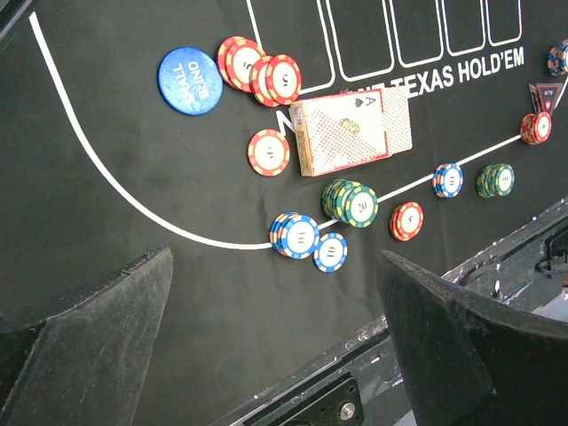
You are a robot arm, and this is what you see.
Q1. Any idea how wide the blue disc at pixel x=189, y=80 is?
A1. Approx. 4.8cm

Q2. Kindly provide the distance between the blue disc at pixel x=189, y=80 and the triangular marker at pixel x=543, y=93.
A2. Approx. 49.7cm

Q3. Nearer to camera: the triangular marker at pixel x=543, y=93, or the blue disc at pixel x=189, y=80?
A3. The blue disc

